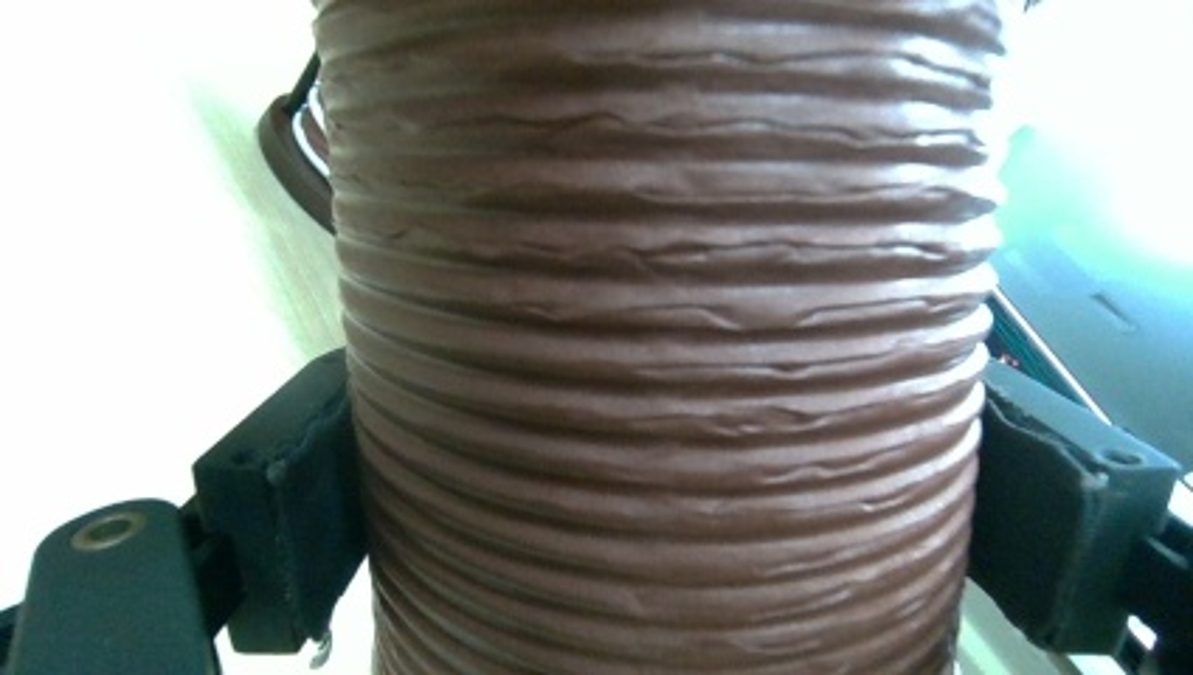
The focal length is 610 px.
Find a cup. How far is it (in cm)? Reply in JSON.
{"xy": [662, 350], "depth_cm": 5.0}
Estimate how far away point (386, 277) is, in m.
0.058
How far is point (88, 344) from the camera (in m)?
0.148
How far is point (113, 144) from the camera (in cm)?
19.9
